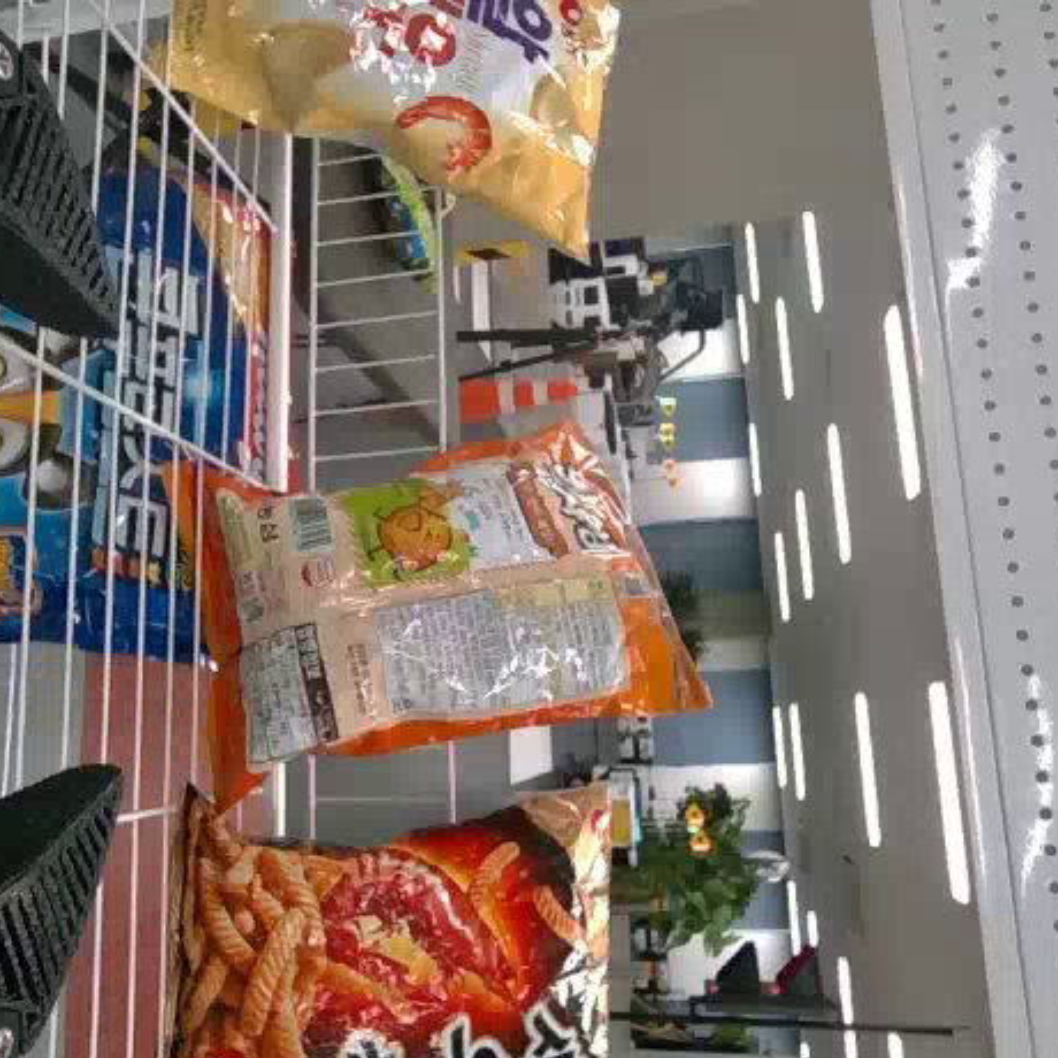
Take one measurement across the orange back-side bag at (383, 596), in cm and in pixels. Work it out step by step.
Real span ≈ 21.4 cm
Opposite edges: (205, 633), (640, 544)
Apparent span = sqrt((640 - 205)^2 + (633 - 544)^2) = 444 px
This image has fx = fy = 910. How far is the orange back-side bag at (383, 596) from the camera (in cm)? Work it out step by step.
Distance from the camera = focal length * real span / apparent span = 910 * 21.4 / 444 = 43.9 cm
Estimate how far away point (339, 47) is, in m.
0.443
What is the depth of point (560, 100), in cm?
49.8
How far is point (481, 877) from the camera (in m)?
0.391
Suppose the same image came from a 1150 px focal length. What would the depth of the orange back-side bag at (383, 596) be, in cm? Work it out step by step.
Distance from the camera = focal length * real span / apparent span = 1150 * 21.4 / 444 = 55.4 cm
